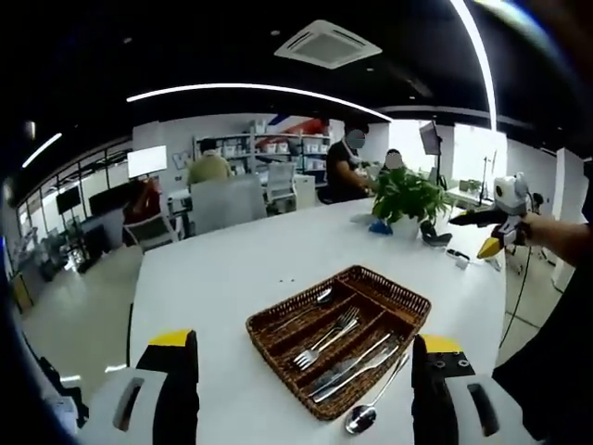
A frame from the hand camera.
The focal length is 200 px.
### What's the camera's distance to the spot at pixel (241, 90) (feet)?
The distance between the lens and the spot at pixel (241, 90) is 10.4 feet.

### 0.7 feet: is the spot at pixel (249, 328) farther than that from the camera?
Yes.

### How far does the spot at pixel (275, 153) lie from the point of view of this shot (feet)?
Judging by eye, the spot at pixel (275, 153) is 14.4 feet from the camera.

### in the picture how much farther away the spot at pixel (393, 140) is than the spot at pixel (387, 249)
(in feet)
The front-to-back separation from the spot at pixel (387, 249) back to the spot at pixel (393, 140) is 13.0 feet.

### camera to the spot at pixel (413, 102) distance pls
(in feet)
The spot at pixel (413, 102) has a depth from the camera of 10.7 feet.

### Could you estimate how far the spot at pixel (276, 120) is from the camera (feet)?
The distance from the camera to the spot at pixel (276, 120) is 14.1 feet.

